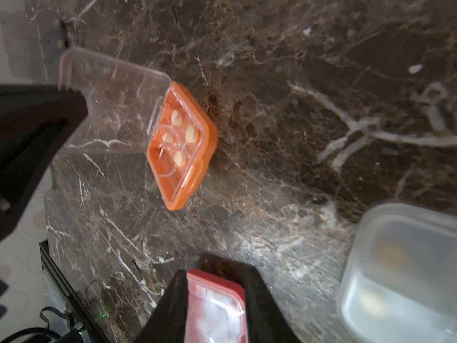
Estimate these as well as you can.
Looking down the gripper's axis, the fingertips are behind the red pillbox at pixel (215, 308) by 32 millimetres.
